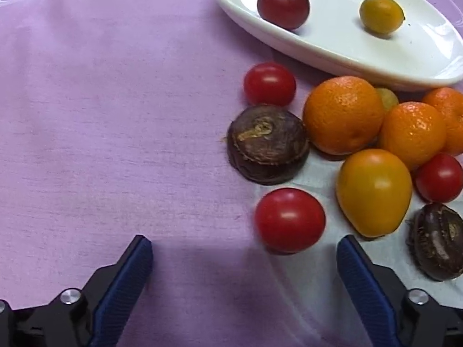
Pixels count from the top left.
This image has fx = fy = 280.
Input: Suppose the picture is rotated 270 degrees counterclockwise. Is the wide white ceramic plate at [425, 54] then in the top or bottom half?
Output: Bottom
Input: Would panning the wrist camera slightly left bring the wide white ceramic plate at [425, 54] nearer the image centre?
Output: No
